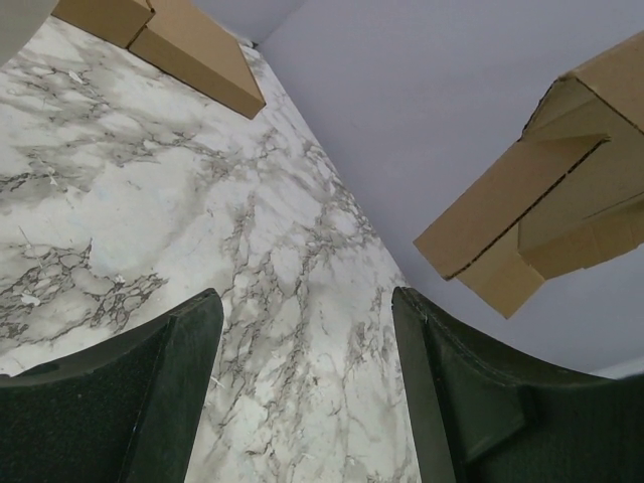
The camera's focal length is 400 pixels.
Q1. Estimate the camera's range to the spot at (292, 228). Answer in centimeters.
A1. 49.9

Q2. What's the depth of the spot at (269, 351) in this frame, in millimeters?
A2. 341

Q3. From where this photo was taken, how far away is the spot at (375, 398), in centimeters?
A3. 45.3

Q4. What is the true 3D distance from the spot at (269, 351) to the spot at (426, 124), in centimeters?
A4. 58.7

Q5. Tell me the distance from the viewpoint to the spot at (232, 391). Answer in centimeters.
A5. 28.6

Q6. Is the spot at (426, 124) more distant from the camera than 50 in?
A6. No.

